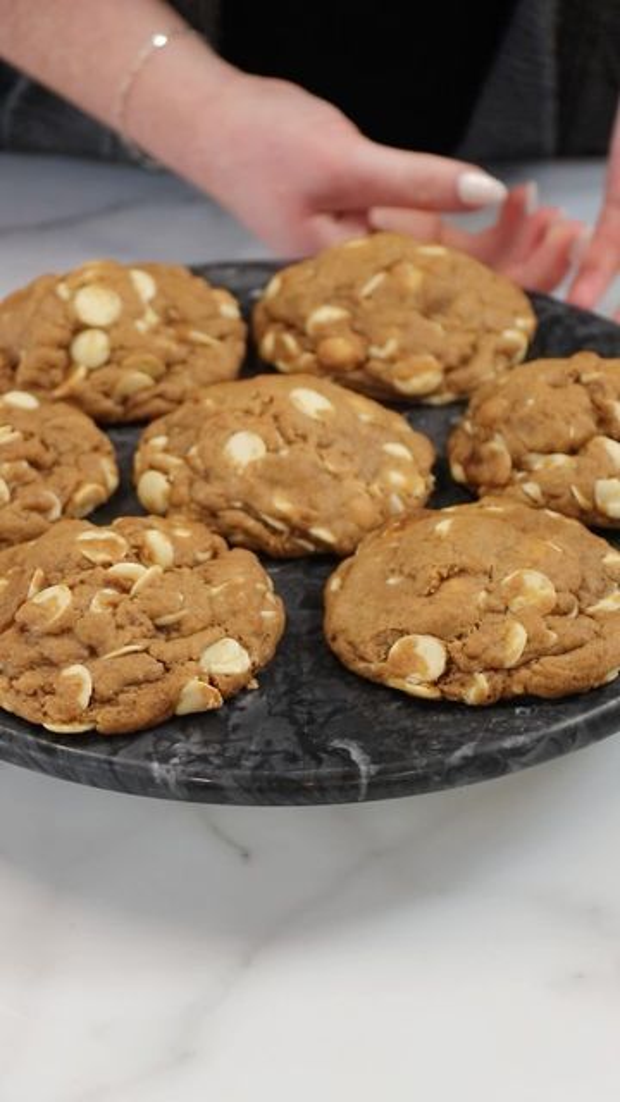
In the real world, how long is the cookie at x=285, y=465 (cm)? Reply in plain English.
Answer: Probably 10.3 cm.
